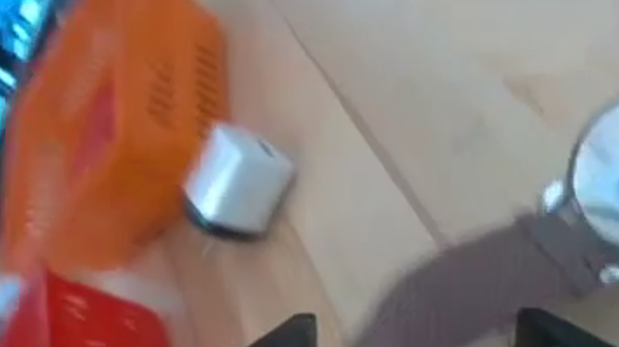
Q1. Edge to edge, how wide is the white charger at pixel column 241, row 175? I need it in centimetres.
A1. About 3.2 cm

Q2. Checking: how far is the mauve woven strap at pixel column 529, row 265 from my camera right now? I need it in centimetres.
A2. About 12.6 cm

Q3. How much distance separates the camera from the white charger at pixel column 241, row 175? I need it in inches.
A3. About 7.8 in

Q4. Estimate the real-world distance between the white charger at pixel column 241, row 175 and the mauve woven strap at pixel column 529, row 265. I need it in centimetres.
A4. About 11.2 cm

